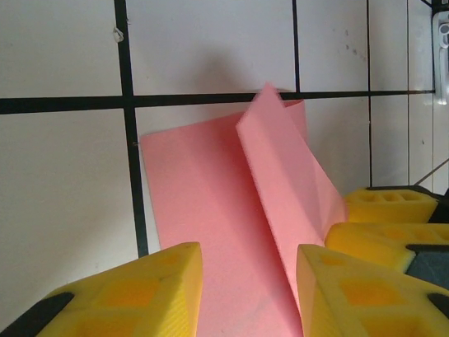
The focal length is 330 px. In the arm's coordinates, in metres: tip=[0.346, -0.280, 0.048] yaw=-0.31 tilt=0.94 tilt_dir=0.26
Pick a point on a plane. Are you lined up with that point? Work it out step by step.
Plane: at (221, 205)
Spot straight below the gripper: (168, 234)
Error right in the picture ≈ 0.026 m
Error up in the picture ≈ 0.007 m
Picture right, in the arm's axes = (cos(yaw), sin(yaw)) = (cos(-0.31), sin(-0.31)) = (0.952, -0.305)
Picture up, in the arm's axes = (-sin(yaw), cos(yaw)) = (0.305, 0.952)
Move = error right · picture right + error up · picture up = 0.026 · (0.952, -0.305) + 0.007 · (0.305, 0.952) = (0.027, -0.001) m
Target = tip + move = (0.346, -0.280) + (0.027, -0.001) = (0.373, -0.281) m
Distance to move = √(0.027² + (-0.001)²) = 0.027 m
Lined up (within 0.02 m)? 0.027 ≥ 0.02, so no
